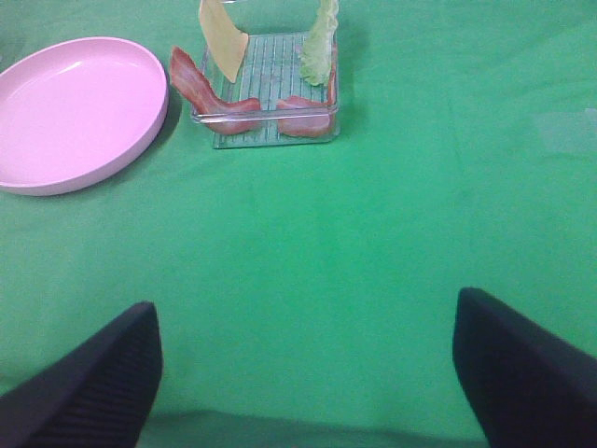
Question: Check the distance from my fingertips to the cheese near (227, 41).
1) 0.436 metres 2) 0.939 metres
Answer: 1

